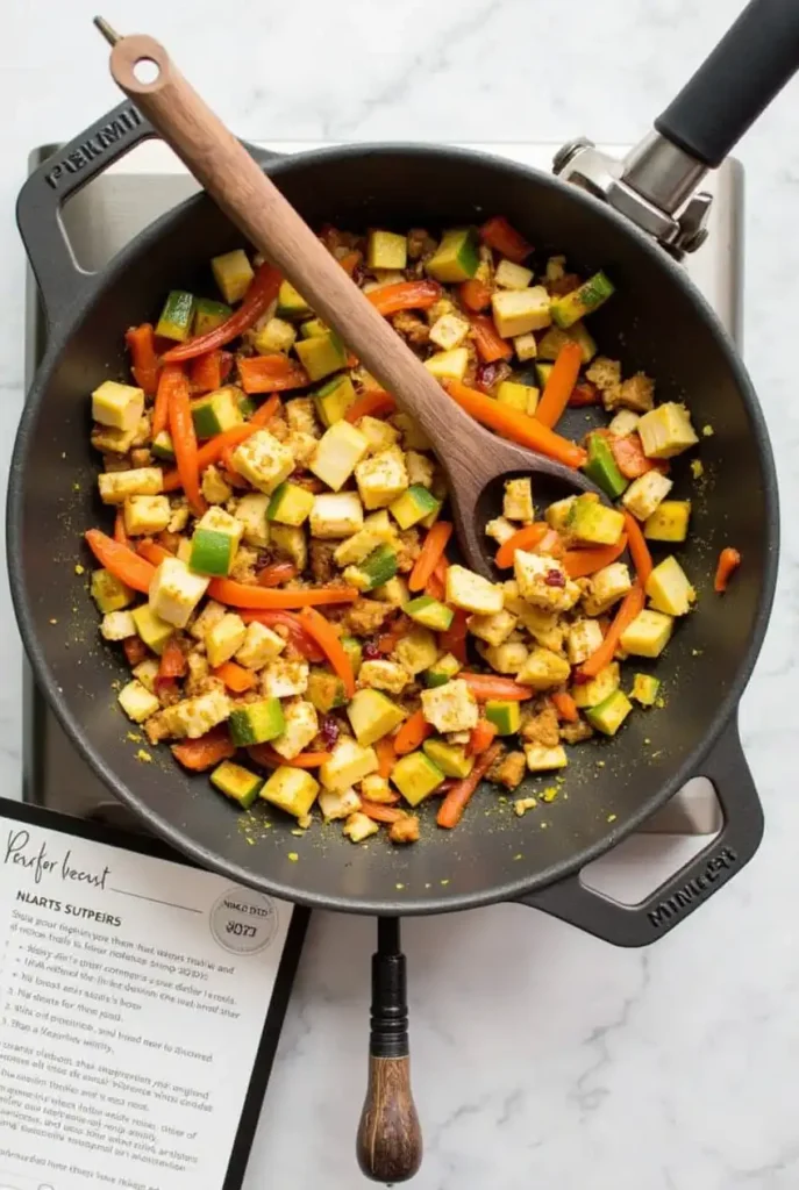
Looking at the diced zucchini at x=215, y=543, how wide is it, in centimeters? 1.9 cm
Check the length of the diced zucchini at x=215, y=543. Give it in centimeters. 2.7 cm
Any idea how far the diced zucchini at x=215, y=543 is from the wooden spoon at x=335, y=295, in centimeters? 11.1 cm
